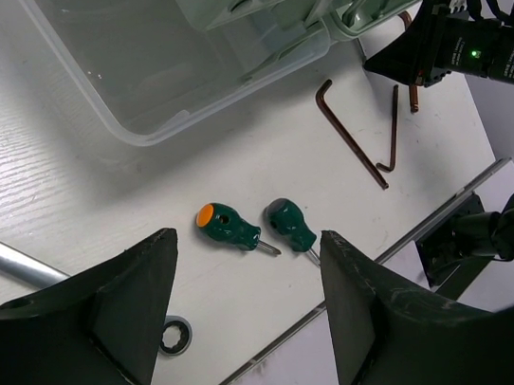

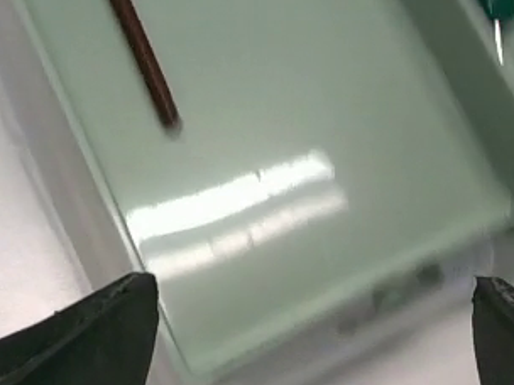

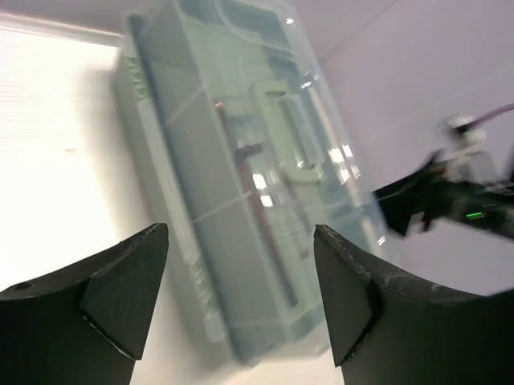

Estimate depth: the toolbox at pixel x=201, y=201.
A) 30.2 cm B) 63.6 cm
A) 30.2 cm
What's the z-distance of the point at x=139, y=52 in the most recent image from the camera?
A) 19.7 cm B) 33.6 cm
B) 33.6 cm
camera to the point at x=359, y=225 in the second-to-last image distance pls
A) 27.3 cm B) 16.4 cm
A) 27.3 cm
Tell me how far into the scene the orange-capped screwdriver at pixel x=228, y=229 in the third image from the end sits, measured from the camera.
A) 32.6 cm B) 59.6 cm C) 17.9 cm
A) 32.6 cm
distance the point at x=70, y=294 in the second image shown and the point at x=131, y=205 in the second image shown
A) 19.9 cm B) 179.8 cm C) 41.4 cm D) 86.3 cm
A) 19.9 cm
